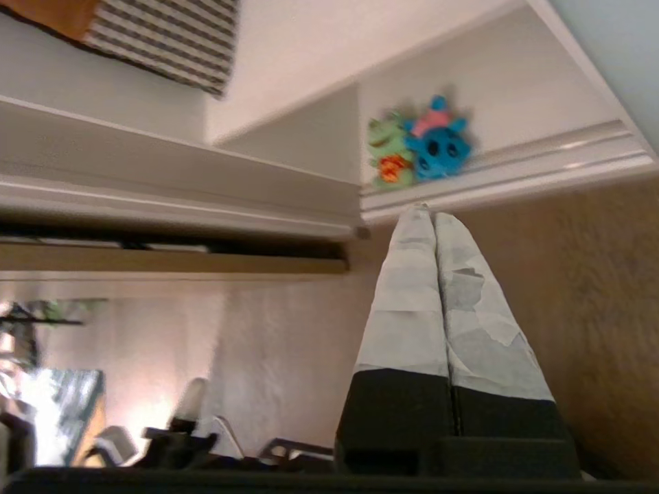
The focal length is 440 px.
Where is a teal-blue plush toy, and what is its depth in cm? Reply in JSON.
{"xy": [434, 139], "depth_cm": 96.6}
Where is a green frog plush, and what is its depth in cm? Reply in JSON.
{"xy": [391, 160], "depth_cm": 106.2}
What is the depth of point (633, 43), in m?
0.410
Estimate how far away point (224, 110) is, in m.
0.796
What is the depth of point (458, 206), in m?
1.040
